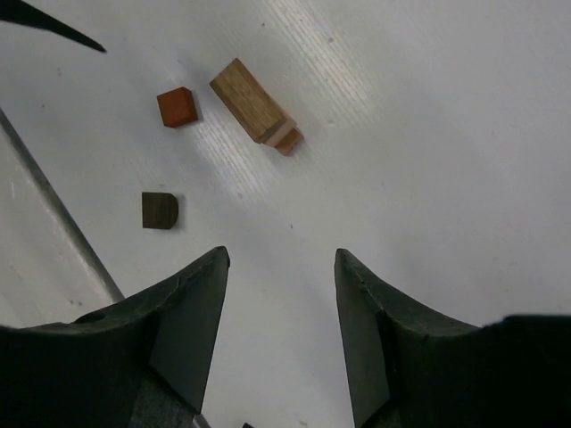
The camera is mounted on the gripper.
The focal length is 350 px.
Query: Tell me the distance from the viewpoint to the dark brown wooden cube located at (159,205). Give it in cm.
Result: About 33.2 centimetres from the camera.
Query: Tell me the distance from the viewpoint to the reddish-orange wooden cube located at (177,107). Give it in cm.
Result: About 32.2 centimetres from the camera.
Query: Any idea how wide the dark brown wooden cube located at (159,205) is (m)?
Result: The dark brown wooden cube located at (159,205): about 0.033 metres.
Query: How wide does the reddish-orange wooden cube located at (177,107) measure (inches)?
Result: Roughly 1.3 inches.
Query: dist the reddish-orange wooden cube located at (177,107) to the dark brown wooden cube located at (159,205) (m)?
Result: Somewhere around 0.093 metres.
